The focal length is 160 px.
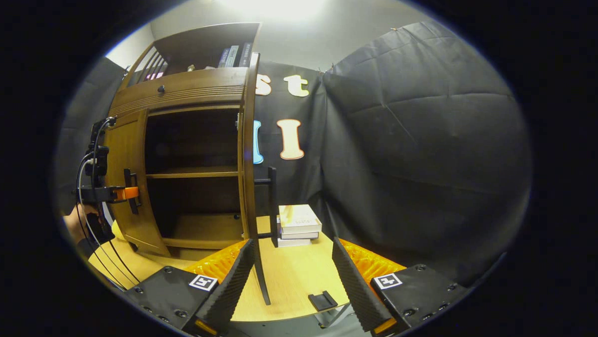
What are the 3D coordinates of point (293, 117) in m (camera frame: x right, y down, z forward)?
(-0.038, -0.433, 1.146)

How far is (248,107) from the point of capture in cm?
16.2

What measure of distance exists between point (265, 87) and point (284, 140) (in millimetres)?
527

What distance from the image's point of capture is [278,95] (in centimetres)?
112.7

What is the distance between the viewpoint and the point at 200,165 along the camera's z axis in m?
0.644

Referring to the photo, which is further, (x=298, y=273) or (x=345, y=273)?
(x=298, y=273)

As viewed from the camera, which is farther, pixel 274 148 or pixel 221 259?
pixel 274 148

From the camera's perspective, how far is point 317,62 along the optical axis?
1.326 m

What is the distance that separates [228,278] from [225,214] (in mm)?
728

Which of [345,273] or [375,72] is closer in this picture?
[345,273]

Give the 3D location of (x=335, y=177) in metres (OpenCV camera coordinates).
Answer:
(0.245, 0.066, 1.040)

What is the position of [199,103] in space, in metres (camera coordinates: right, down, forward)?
(-0.285, -0.218, 0.365)

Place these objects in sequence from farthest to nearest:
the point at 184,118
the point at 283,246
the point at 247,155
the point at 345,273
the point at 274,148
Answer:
the point at 274,148 > the point at 283,246 > the point at 184,118 > the point at 247,155 > the point at 345,273

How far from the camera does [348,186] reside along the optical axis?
2.985 ft

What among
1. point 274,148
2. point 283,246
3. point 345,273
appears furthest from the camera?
point 274,148

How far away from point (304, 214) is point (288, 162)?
50.6 centimetres

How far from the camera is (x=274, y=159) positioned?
3.581 ft

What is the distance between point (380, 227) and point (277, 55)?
1754 millimetres

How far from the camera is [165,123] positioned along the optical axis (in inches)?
17.39

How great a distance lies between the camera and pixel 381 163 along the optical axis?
2.238 feet

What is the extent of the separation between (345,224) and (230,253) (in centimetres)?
93.1

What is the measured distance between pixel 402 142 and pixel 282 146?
2.554 ft

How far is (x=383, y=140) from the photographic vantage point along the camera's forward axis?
0.664m
